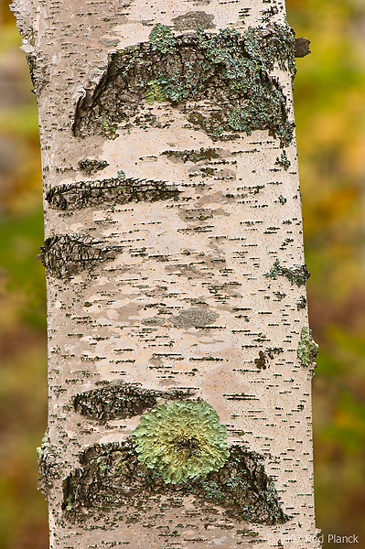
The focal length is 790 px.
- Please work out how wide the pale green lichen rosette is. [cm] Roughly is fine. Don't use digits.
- Eight centimetres.
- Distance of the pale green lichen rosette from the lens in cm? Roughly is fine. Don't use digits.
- Sixty-five centimetres.
